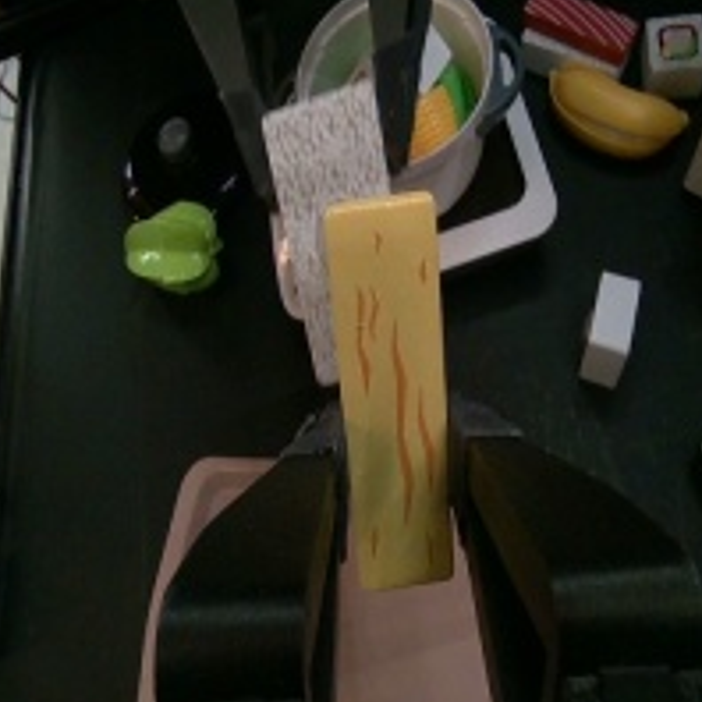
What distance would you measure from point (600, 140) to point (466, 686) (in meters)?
0.283

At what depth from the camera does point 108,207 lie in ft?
1.583

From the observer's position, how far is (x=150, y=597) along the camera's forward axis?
1.137 feet

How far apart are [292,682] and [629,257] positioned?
35.6cm

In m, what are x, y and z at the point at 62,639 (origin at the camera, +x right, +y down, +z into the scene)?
(-0.181, 0.136, 0.350)

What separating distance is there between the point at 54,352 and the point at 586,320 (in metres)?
0.390

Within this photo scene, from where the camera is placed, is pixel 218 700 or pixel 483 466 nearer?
pixel 218 700

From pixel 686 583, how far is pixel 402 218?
0.075m

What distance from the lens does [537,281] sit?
368 mm

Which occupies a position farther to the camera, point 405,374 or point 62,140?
point 62,140

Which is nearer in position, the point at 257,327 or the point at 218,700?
the point at 218,700

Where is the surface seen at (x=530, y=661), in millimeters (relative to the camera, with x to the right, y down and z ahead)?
(34, 44, 103)

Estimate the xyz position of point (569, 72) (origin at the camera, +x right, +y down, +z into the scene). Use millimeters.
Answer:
(157, -150, 396)

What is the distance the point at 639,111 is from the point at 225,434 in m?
0.325

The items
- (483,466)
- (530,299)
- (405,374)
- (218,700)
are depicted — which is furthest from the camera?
(530,299)

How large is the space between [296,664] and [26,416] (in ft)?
1.391

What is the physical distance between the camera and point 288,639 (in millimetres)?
70

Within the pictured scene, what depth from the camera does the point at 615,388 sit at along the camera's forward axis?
12.98 inches

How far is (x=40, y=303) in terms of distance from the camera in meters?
0.460

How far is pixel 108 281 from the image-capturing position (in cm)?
45.2

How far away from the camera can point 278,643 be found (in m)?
0.070

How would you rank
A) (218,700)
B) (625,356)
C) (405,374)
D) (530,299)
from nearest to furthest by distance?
(218,700)
(405,374)
(625,356)
(530,299)

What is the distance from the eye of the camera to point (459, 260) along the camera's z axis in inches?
13.72
